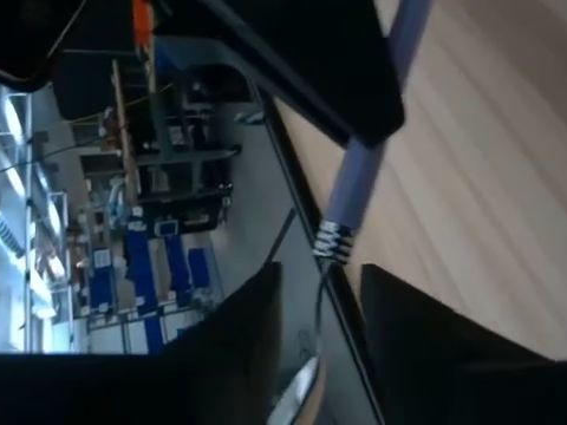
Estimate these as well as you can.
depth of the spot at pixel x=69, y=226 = 427.4 cm
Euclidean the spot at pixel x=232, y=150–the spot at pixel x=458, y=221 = 349.7 cm
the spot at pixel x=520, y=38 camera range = 19.1 cm
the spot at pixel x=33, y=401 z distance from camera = 3.6 cm
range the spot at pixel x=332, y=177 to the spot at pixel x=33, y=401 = 36.3 cm
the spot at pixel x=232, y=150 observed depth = 363.8 cm
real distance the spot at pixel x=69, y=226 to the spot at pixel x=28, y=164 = 84.4 cm
